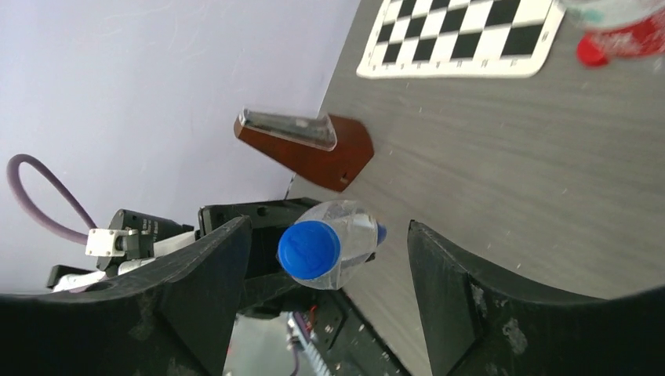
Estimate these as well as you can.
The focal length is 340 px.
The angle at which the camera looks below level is 32 degrees.
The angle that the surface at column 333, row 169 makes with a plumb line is 5 degrees.
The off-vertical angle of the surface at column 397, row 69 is 90 degrees.
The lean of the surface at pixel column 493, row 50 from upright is 90 degrees.
